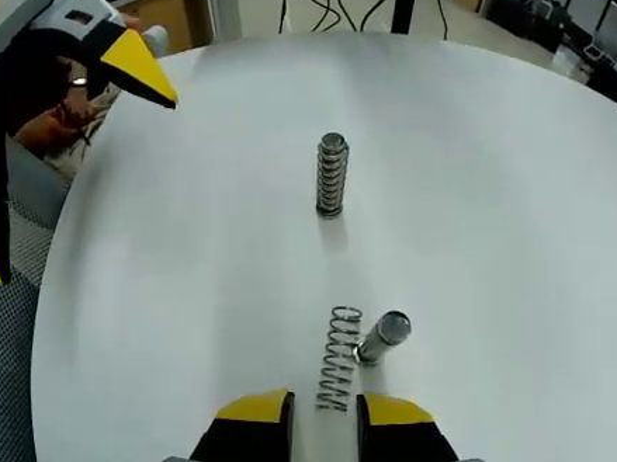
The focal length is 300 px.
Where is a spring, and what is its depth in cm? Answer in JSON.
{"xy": [333, 386], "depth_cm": 14.0}
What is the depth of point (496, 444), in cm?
12.2
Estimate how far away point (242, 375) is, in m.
0.14
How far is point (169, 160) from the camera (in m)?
0.21
